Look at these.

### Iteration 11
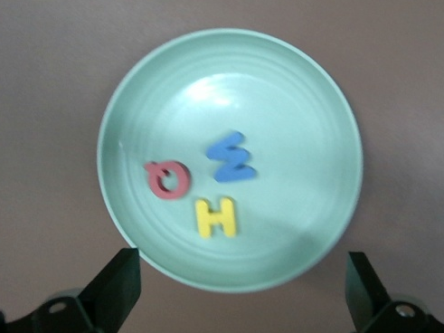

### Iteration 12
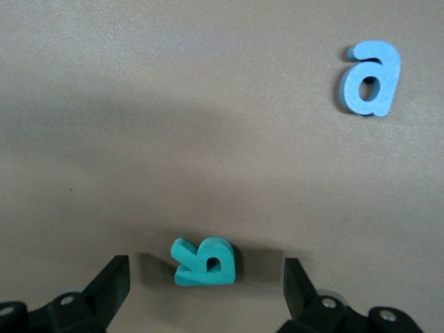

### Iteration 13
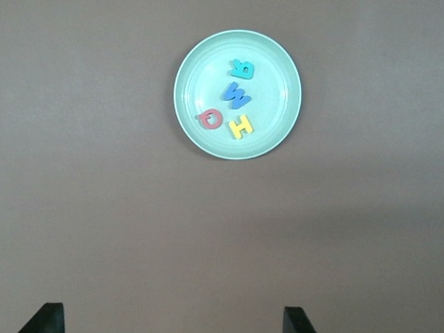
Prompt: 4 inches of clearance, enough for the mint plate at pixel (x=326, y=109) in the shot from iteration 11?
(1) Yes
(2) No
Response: 2

